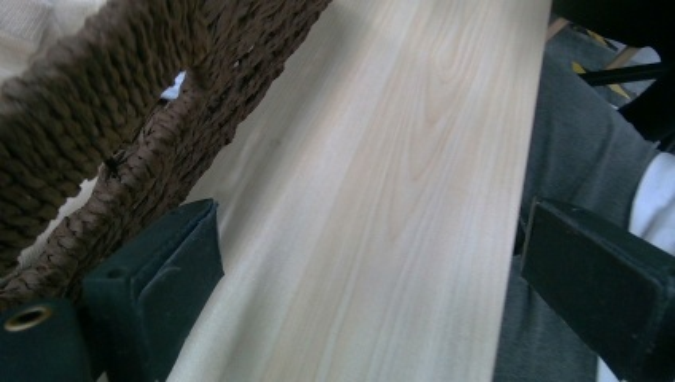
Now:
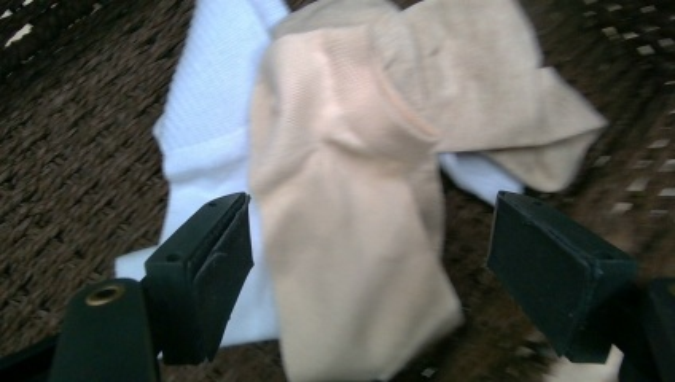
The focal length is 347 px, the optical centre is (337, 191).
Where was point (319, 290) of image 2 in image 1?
out of view
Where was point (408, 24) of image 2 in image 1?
out of view
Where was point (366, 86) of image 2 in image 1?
out of view
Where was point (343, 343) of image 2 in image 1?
out of view
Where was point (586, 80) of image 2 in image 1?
out of view
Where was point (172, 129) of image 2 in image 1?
out of view
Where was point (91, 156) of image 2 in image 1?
out of view
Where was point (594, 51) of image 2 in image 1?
out of view
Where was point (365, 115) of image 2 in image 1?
out of view
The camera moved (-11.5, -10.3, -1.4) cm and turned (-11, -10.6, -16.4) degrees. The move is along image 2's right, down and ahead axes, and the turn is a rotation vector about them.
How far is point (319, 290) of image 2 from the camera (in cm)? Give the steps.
Match in image 1: out of view, so can't triangulate
Depth ≈ 15.1 cm
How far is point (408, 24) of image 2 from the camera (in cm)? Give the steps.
Match in image 1: out of view, so can't triangulate
Depth ≈ 16.5 cm
